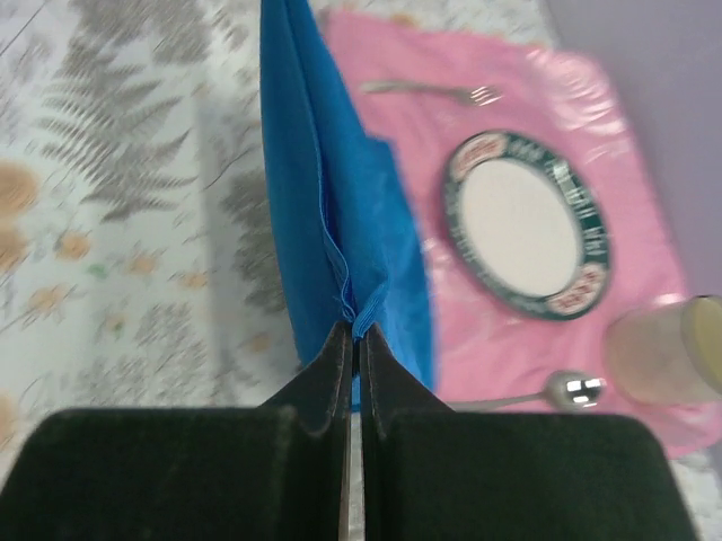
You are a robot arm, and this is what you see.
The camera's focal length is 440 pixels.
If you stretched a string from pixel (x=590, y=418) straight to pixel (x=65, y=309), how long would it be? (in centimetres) I'd say 31.1cm.
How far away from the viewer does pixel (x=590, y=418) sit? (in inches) Roughly 1.3in from the viewpoint.
